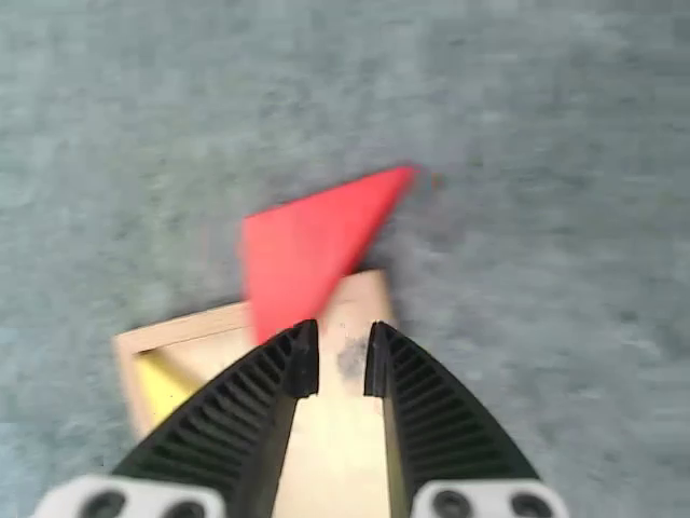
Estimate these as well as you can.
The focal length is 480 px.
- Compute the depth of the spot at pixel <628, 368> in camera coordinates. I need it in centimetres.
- The depth is 17.3 cm.
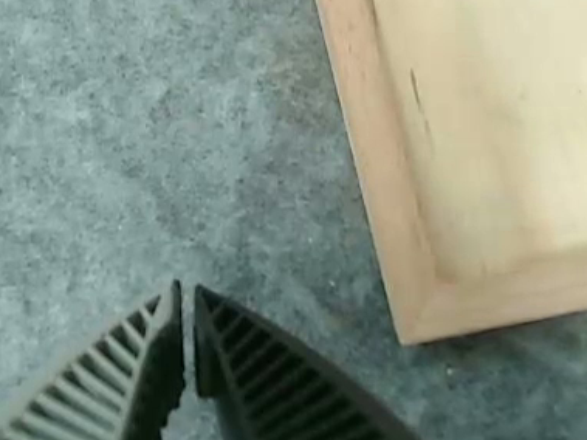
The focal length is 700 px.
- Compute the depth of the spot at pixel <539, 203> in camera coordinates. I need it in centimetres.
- The depth is 13.9 cm.
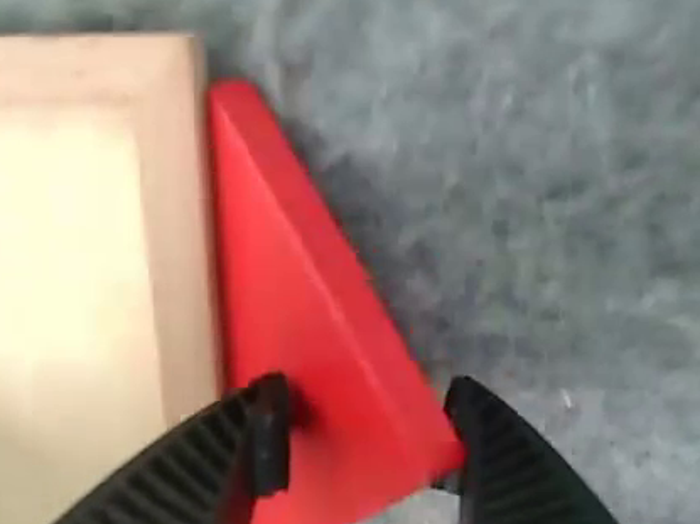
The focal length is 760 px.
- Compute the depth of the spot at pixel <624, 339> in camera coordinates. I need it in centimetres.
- The depth is 13.6 cm.
